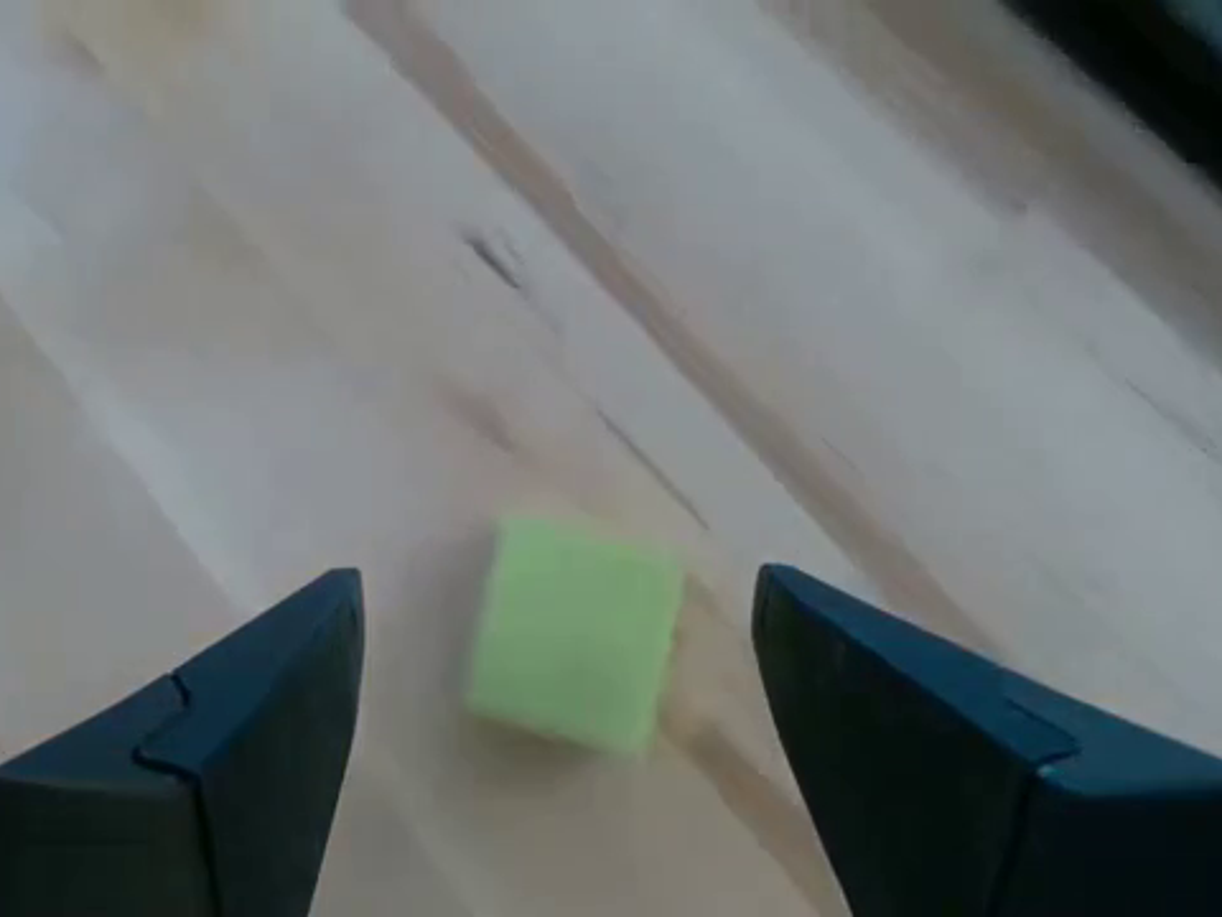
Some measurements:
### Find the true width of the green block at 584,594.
Around 29 millimeters.

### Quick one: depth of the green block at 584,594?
Around 130 millimeters.

